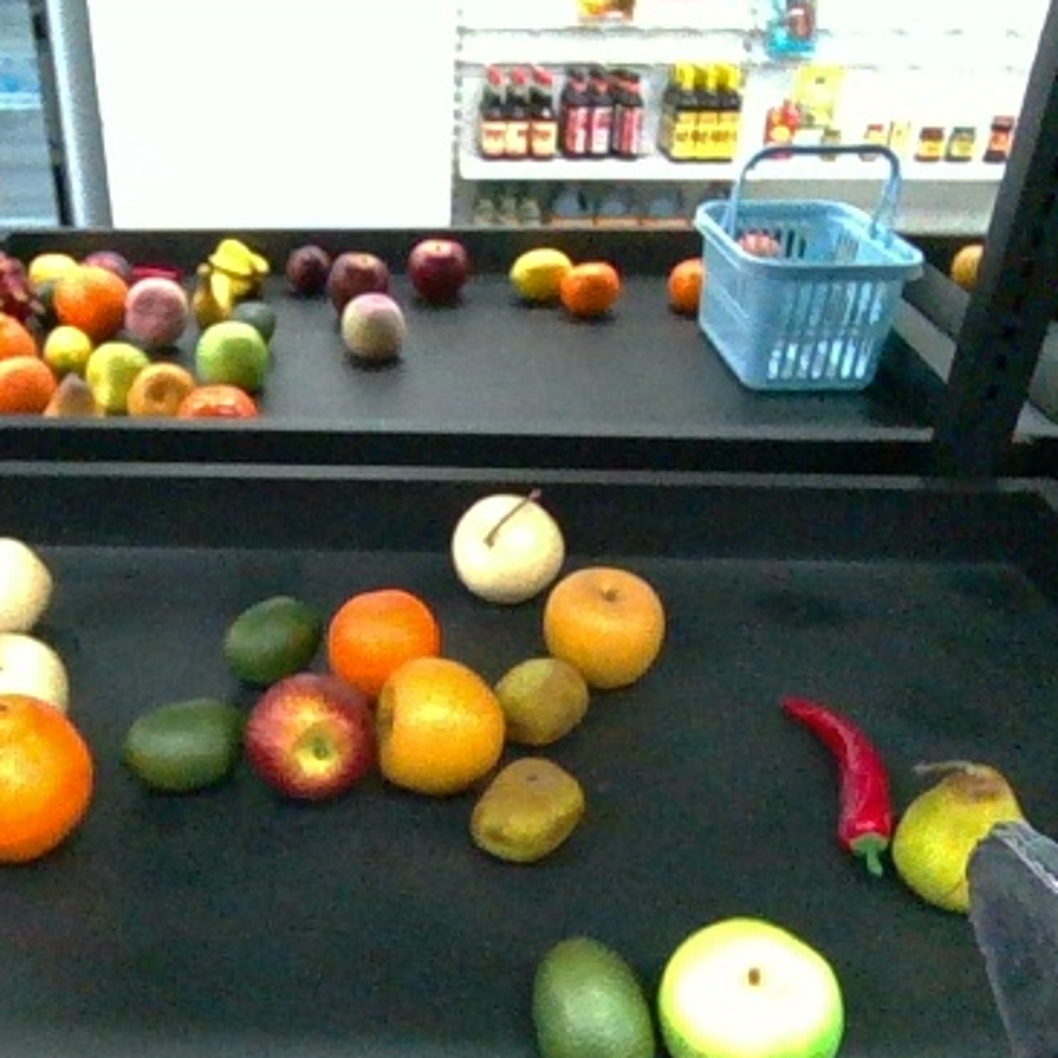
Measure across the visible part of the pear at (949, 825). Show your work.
Actual size ~ 8.3 cm
Edges: (912, 889), (984, 768)
Size in the image = sqrt((984 - 912)**2 + (889 - 768)**2) = 141 px
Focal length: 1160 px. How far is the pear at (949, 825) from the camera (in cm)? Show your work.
Depth = focal length * actual size / size in the image = 1160 * 8.3 / 141 = 68.3 cm
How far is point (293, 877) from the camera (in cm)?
69.8
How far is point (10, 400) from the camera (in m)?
1.34
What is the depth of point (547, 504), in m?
1.04
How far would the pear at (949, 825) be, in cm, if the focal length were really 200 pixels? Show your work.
Depth = focal length * actual size / size in the image = 200 * 8.3 / 141 = 11.8 cm
